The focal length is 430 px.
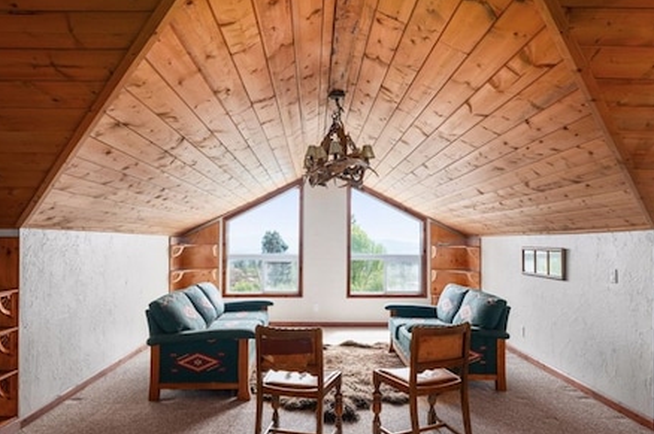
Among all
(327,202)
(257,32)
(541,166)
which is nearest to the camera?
(257,32)

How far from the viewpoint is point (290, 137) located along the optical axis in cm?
409

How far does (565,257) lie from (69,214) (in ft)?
14.8

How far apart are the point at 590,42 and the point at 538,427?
102 inches

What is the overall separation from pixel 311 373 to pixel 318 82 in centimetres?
193

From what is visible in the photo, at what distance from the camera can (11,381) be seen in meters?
2.89

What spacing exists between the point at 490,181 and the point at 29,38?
342 cm

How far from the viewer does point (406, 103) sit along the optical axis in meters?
3.02

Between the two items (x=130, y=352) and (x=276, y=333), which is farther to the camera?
(x=130, y=352)

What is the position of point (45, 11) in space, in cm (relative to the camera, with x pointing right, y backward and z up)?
(-106, -162, 77)

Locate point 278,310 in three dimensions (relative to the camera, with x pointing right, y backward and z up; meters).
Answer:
(-0.79, -6.81, -1.54)

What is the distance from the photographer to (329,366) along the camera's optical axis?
14.8 ft

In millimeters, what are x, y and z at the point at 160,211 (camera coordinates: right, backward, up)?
(-1790, -4536, 56)

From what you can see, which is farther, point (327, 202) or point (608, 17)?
point (327, 202)

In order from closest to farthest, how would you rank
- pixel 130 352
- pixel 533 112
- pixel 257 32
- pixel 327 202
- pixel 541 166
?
1. pixel 257 32
2. pixel 533 112
3. pixel 541 166
4. pixel 130 352
5. pixel 327 202

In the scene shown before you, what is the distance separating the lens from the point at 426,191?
17.5 feet

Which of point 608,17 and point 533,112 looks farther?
point 533,112

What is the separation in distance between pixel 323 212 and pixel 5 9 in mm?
5494

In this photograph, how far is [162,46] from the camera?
6.15 ft

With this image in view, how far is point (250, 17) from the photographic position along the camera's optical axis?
1967 mm

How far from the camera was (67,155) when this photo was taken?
2335mm

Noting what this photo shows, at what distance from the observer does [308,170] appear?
310cm

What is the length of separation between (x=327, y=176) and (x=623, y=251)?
8.13 feet
